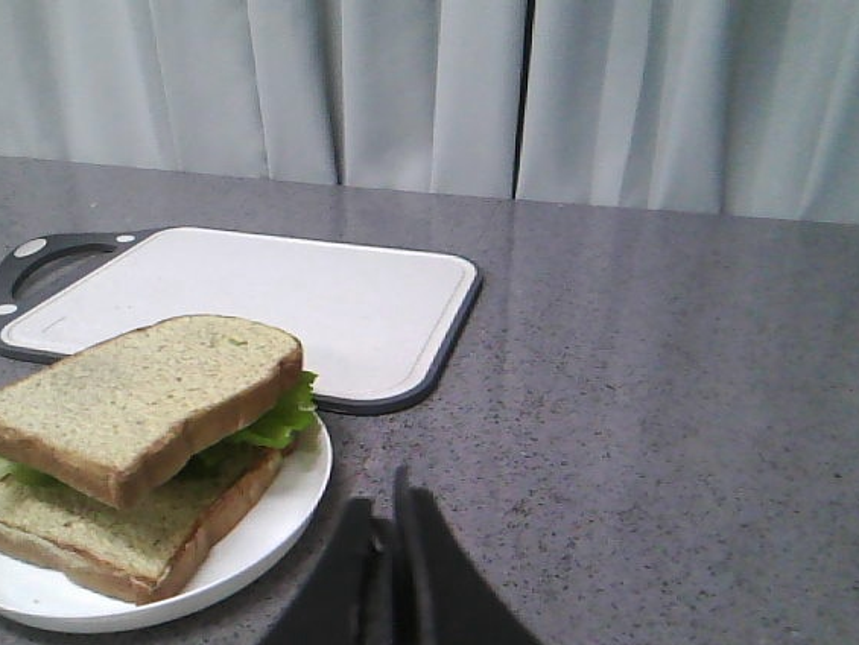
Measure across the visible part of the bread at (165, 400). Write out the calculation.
True size ~ 13.8 cm
Opposite edges: (27, 465), (297, 339)
Size in pixels = sqrt((297 - 27)**2 + (465 - 339)**2) = 298 px
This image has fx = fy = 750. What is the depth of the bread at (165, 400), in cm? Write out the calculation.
Distance from the camera = focal length * true size / size in pixels = 750 * 13.8 / 298 = 34.7 cm
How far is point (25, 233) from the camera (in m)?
0.715
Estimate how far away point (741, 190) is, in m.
0.735
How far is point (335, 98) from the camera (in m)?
0.809
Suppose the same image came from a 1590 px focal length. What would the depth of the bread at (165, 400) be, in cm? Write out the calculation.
Distance from the camera = focal length * true size / size in pixels = 1590 * 13.8 / 298 = 73.6 cm
